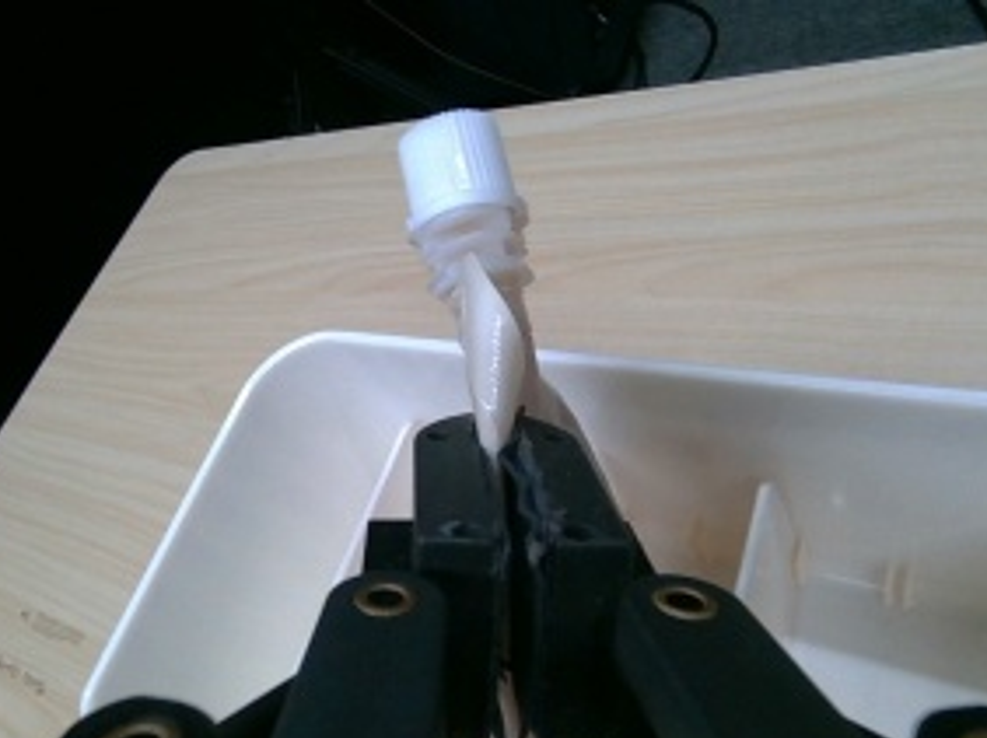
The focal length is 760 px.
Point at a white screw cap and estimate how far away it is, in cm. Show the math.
Pixel: (453, 148)
Edge pixels: (403, 175), (507, 157)
Size in the image = √((507 - 403)² + (175 - 157)²) = 106 px
Real size ≈ 1.4 cm
Distance = focal length · real size / size in the image = 760 · 1.4 / 106 = 10.0 cm
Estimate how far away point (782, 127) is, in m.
0.295
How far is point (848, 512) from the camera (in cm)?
17.7
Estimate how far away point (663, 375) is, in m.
0.164
